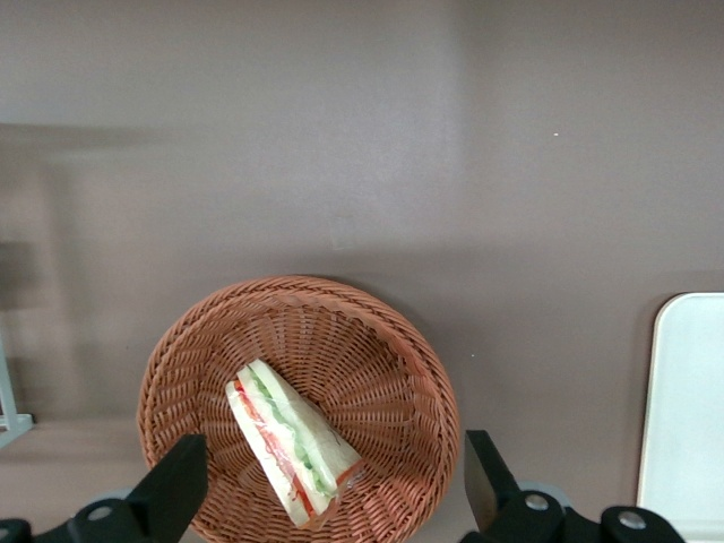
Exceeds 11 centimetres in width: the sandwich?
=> No.
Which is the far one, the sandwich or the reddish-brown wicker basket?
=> The reddish-brown wicker basket.
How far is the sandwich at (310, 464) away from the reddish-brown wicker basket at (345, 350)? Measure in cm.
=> About 11.2 centimetres.
